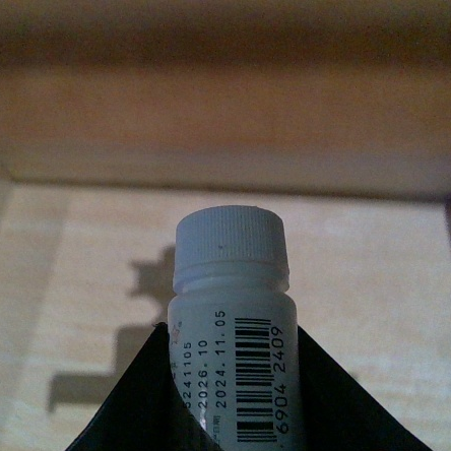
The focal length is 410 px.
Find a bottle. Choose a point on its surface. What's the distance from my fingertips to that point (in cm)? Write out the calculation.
Where the fingertips would meet: at (224, 339), depth ≈ 10.0 cm
Bottle: at (236, 415), depth ≈ 7.1 cm
Forward = object depth - fingertip depth = 7.1 - 10.0 = -2.9 cm
Right of the fingertips ≈ 0.0 cm
Down from the fingertips ≈ 0.7 cm
Total distance = √(forward² + right² + down²) = √((-2.9)² + 0.0² + 0.7²) = 3.0 cm
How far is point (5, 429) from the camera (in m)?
0.242
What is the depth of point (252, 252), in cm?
8.6
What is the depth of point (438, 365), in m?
0.237
